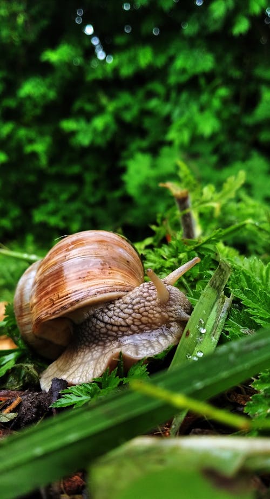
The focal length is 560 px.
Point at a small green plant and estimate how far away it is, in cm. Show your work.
Position in the image: (100, 385)
Edges: (52, 406), (146, 367)
Size in the image = sqrt((146 - 52)**2 + (406 - 367)**2) = 102 px
Actual size ~ 2.4 cm
Distance from the camera = focal length * actual size / size in the image = 560 * 2.4 / 102 = 13.2 cm
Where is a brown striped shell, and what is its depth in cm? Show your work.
Position in the image: (73, 286)
Edges: (20, 332), (126, 240)
Size in the image = sqrt((126 - 20)**2 + (332 - 240)**2) = 140 px
Actual size ~ 4.0 cm
Distance from the camera = focal length * actual size / size in the image = 560 * 4.0 / 140 = 16.0 cm
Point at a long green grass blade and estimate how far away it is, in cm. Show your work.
Position in the image: (203, 327)
Edges: (170, 434), (225, 264)
Size in the image = sqrt((225 - 170)**2 + (434 - 264)**2) = 179 px
Actual size ~ 4.6 cm
Distance from the camera = focal length * actual size / size in the image = 560 * 4.6 / 179 = 14.4 cm
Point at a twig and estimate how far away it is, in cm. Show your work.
Position in the image: (183, 209)
Edges: (171, 182), (194, 238)
Size in the image = sqrt((194 - 171)**2 + (238 - 182)**2) = 61 px
Actual size ~ 2.4 cm
Distance from the camera = focal length * actual size / size in the image = 560 * 2.4 / 61 = 22.0 cm
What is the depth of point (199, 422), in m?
0.127
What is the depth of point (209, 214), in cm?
24.6
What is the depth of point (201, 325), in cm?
14.4
